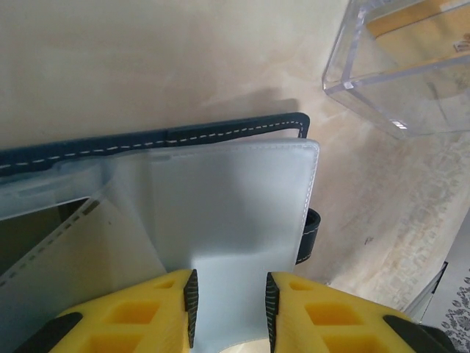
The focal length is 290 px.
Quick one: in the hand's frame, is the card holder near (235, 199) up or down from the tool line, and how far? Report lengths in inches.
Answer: up: 1.1 in
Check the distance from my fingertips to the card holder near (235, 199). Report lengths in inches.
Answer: 1.1 in
